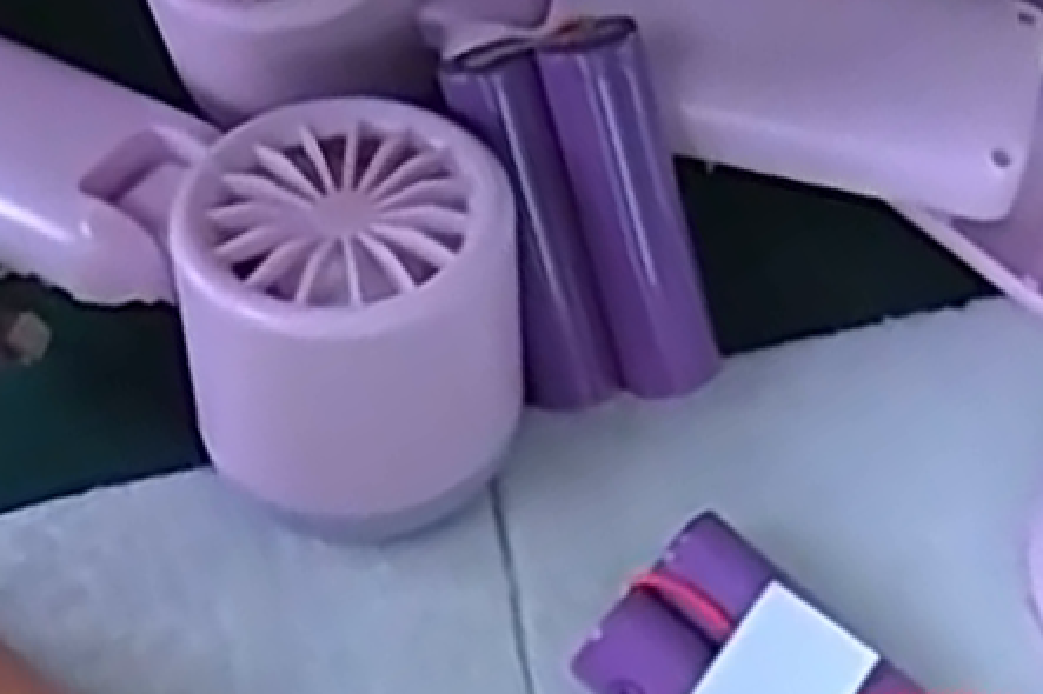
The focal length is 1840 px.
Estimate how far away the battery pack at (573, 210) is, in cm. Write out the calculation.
Edge pixels: (560, 27), (659, 398)
Real span ≈ 6.8 cm
Apparent span = √((659 - 560)² + (398 - 27)²) = 384 px
Distance from the camera = focal length · real span / apparent span = 1840 · 6.8 / 384 = 32.6 cm
